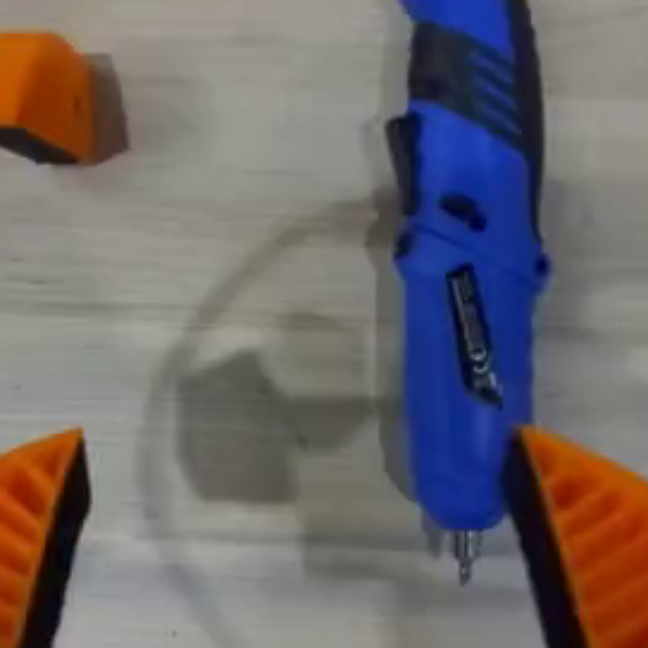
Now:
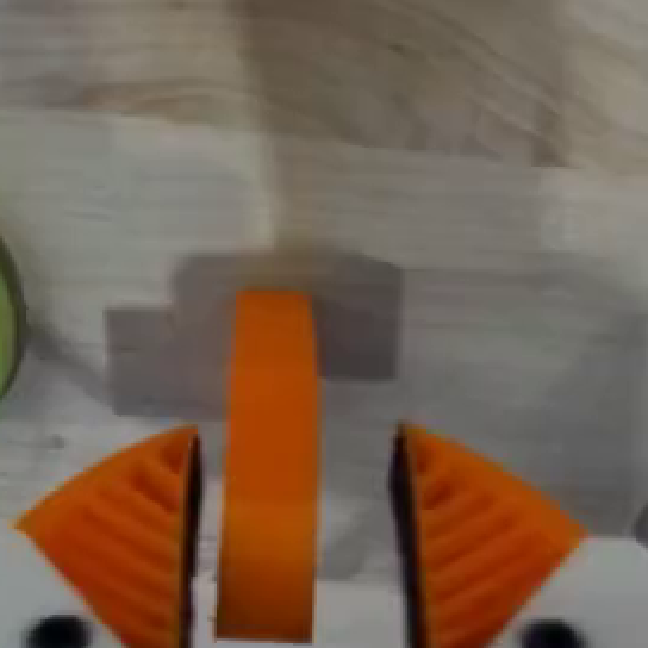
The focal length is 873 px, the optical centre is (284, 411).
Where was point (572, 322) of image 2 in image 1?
[276, 73]
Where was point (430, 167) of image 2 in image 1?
out of view
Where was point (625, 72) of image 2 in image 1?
out of view
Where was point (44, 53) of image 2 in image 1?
out of view
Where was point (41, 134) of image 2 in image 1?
out of view
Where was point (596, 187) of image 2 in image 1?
out of view
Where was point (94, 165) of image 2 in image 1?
out of view
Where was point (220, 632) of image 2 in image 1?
out of view
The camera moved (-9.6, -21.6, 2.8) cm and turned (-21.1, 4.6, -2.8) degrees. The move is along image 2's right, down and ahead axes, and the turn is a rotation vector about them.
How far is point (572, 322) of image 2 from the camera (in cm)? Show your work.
Match in image 1: (276, 73)
Lens distortion: small
Corrected for the turn = (276, 73) rotated by (21.1, -4.6, 2.8) degrees = (224, -387)
Parallax in y = -387 − 322 = -709 px
Pixels from centre = -387 − 411 = -798 px
Depth = (focal length × move down − pixels from centre × move ahead) ÷ parallax = (873 × (-21.6) − (-798) × 2.8) ÷ (-709) = (-18856.8 − (-2234.4)) ÷ (-709) = -16622.4 ÷ (-709) = 23.4 cm
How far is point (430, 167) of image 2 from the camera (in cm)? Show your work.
Match in image 1: out of view, so can't triangulate
Estimated depth ≈ 21.3 cm
